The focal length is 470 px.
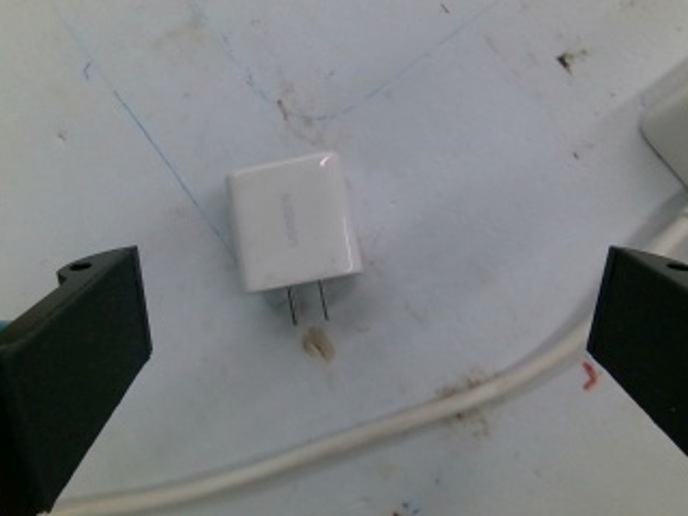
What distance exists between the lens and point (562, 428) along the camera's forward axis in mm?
194

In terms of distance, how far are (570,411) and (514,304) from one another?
0.161 ft

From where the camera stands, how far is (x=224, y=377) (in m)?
0.20

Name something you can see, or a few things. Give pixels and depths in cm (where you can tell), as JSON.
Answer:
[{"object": "cord", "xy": [431, 411]}, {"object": "white charger", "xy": [295, 222], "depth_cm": 17.7}, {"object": "worktop", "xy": [33, 130], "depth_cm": 21.2}]

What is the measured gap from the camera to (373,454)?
19.5 cm

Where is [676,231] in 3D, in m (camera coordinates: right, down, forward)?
(0.131, -0.011, 0.187)

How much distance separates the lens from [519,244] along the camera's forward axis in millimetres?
202

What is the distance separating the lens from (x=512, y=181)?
8.07 inches

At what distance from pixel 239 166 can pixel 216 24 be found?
0.228ft

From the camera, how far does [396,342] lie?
0.20m

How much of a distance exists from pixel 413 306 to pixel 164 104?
0.14 metres

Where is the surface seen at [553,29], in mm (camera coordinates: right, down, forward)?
(94, -103, 212)

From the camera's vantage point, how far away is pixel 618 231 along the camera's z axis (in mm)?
202

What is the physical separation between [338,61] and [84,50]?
120 mm

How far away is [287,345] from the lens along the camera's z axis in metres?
0.20
